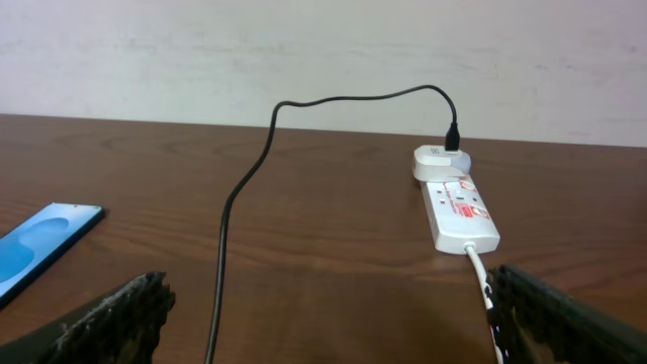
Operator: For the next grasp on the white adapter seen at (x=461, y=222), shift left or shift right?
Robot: right
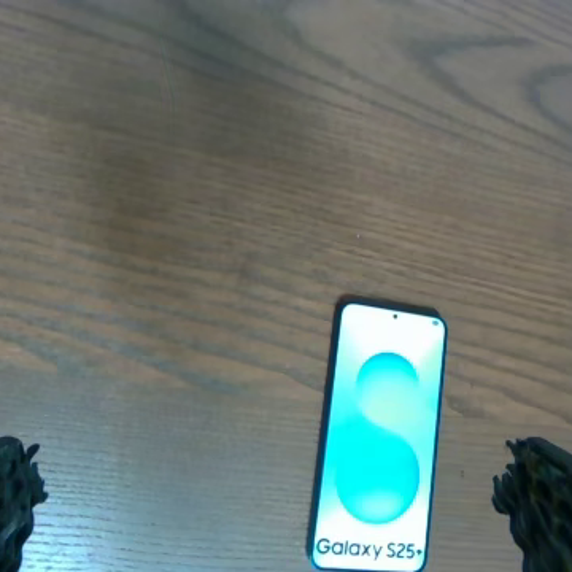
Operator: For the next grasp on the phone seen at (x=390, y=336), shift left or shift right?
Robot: right
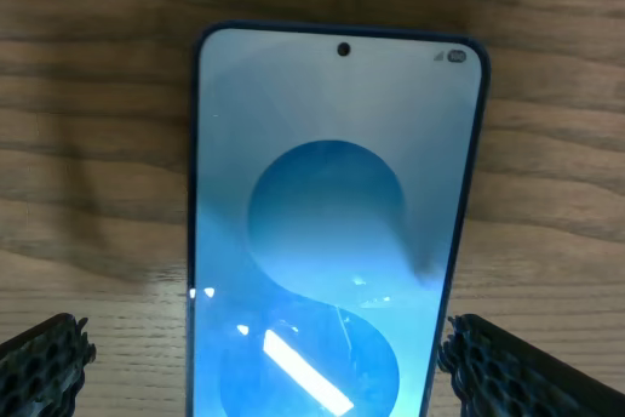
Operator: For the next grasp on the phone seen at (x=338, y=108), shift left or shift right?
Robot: right
